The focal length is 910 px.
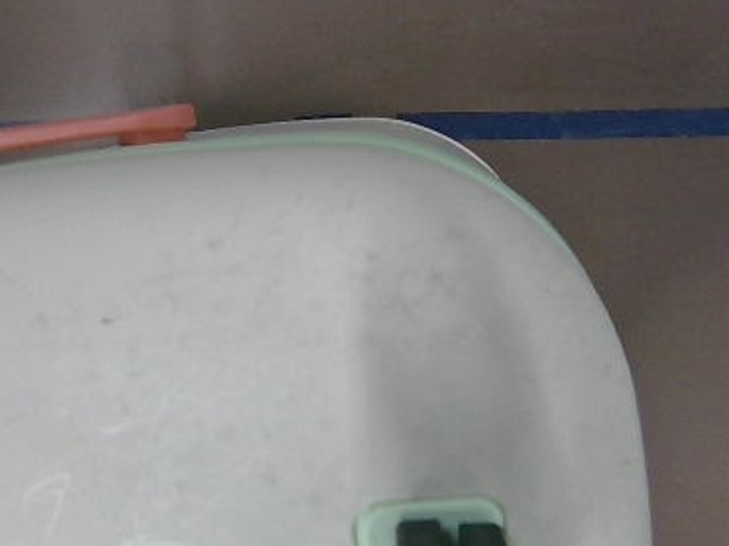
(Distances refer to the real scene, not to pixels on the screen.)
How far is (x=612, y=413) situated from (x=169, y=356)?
0.266 feet

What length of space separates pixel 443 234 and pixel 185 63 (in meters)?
0.202

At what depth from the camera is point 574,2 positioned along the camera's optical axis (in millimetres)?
316

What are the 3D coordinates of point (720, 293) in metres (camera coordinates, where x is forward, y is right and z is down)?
(0.335, 0.132, 0.008)

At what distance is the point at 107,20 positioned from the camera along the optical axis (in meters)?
0.330

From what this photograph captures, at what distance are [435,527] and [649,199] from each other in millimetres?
208

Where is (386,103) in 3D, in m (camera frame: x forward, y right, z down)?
(0.329, 0.008, -0.062)

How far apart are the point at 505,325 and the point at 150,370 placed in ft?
0.208

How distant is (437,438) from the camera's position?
16.2cm

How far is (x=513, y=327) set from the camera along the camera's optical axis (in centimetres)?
16.2

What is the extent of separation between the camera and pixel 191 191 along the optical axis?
163mm

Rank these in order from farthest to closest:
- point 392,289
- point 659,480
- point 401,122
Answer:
point 659,480, point 401,122, point 392,289

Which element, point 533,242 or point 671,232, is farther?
point 671,232

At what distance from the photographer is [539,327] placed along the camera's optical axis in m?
0.163

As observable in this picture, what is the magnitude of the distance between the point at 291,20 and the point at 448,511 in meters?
0.215

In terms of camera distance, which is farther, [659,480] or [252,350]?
[659,480]

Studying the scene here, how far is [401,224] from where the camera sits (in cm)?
15.8

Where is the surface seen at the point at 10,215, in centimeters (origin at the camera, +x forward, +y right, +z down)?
(16.7, -6.4, -1.1)

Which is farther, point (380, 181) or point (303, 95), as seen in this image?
point (303, 95)

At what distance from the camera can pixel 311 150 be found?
167 mm

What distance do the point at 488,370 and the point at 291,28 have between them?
0.201 m

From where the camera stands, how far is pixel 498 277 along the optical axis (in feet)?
0.527

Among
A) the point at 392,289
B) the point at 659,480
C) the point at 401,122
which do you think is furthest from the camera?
the point at 659,480
